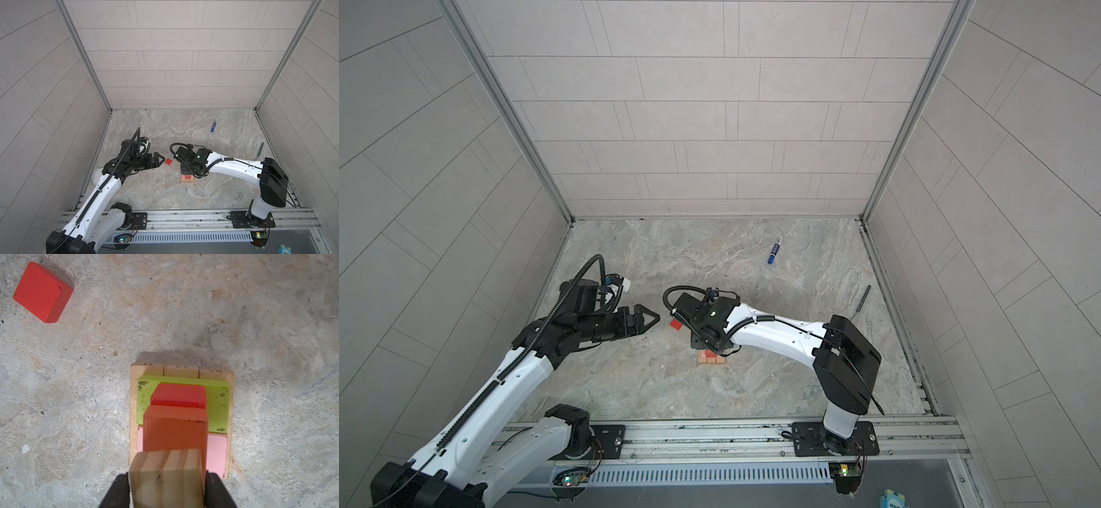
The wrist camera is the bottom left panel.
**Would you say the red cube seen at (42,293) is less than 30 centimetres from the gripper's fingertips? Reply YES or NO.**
YES

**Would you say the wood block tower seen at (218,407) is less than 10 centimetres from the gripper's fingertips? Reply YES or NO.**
YES

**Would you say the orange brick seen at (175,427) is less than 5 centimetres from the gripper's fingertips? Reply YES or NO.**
YES

